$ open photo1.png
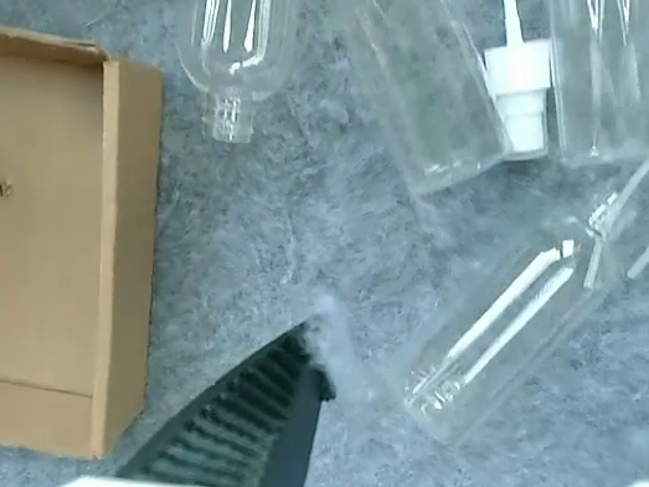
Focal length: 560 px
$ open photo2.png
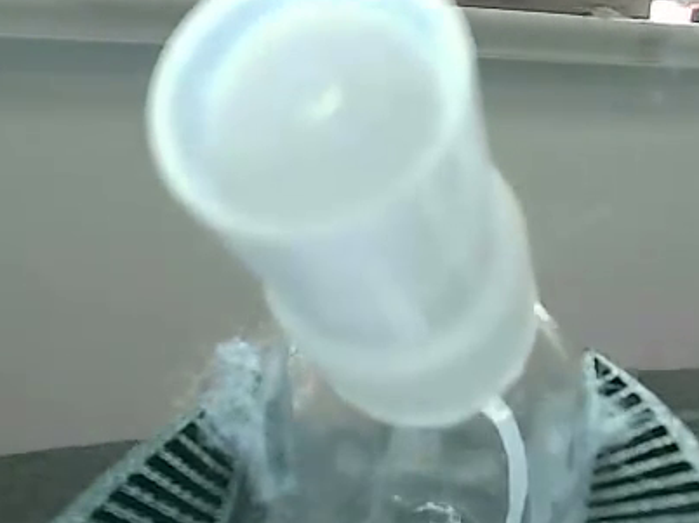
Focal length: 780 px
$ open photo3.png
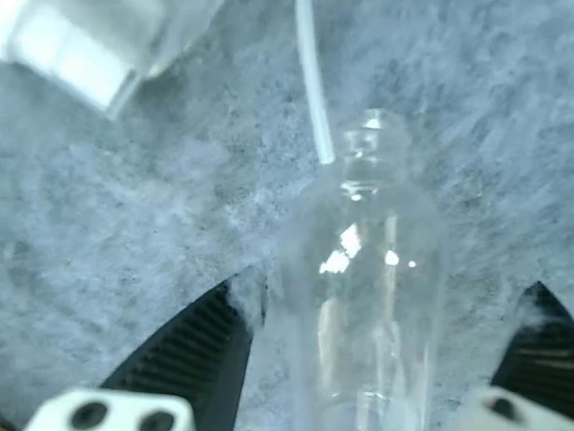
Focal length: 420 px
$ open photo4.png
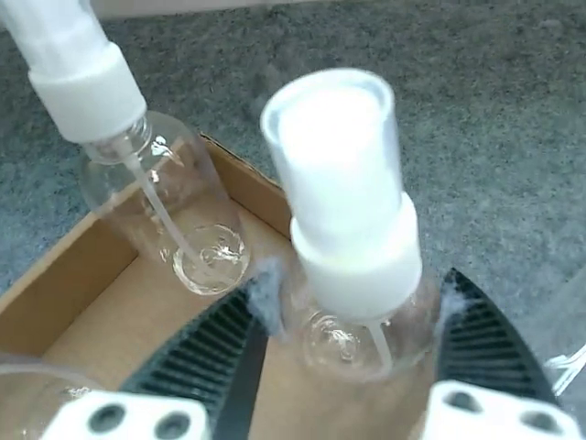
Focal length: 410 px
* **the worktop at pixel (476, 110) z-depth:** 23.2 cm
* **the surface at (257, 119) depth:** 24.4 cm
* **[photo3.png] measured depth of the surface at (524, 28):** 9.9 cm
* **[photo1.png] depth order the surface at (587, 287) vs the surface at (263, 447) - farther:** the surface at (587, 287)
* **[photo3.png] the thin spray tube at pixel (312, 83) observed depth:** 10.5 cm
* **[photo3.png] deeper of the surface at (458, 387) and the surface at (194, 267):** the surface at (458, 387)
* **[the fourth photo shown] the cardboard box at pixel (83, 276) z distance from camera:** 18.6 cm
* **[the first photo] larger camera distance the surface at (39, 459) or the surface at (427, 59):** the surface at (39, 459)
